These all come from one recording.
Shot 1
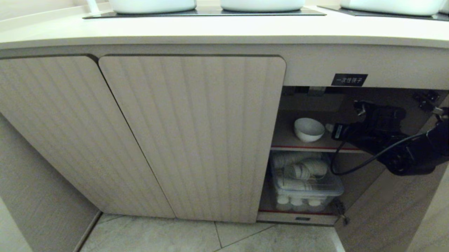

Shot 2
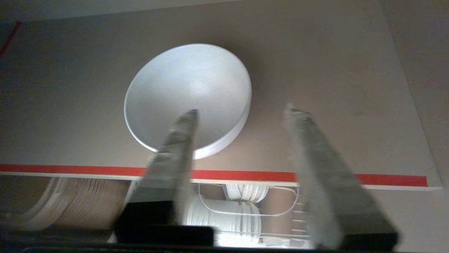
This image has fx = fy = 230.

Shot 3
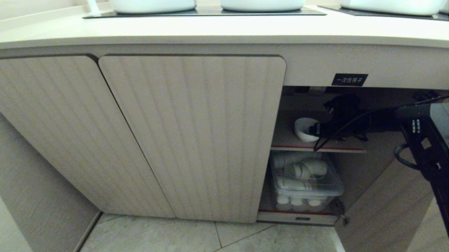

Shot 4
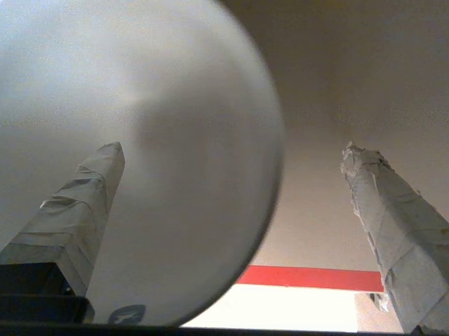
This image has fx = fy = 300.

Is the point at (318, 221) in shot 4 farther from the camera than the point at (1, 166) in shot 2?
no

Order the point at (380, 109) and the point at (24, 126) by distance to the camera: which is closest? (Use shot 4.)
the point at (24, 126)

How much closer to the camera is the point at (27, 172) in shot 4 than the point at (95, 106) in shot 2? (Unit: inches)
6.8 inches

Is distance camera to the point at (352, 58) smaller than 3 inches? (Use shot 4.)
no

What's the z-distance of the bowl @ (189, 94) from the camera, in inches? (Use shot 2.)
10.2 inches

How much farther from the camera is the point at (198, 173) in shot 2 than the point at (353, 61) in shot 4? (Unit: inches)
3.5 inches

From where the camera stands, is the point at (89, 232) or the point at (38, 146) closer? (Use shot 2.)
the point at (38, 146)

